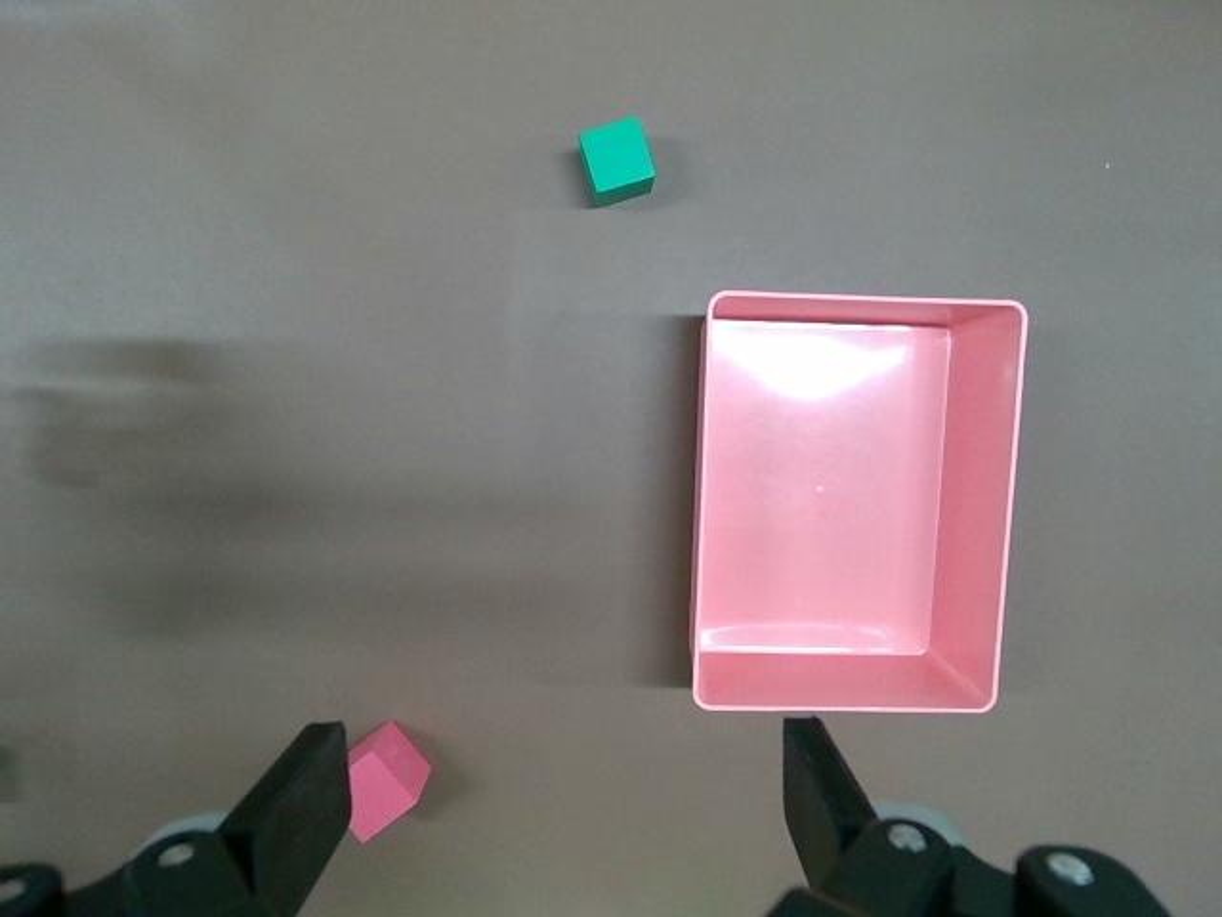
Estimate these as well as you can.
To centre the pink bin seen at <1007, 497> in the next shot, should the wrist yaw right or left?
Answer:
Right
If the red cube seen at <384, 780> were pushed straight away from the green cube seen at <615, 161>, which way would it move from the camera's view, right or left?
Answer:
Left
After a horizontal flip (left swapped with right), which half of the image would the part of the pink bin seen at <1007, 497> be in, right or left?
Answer:
Left
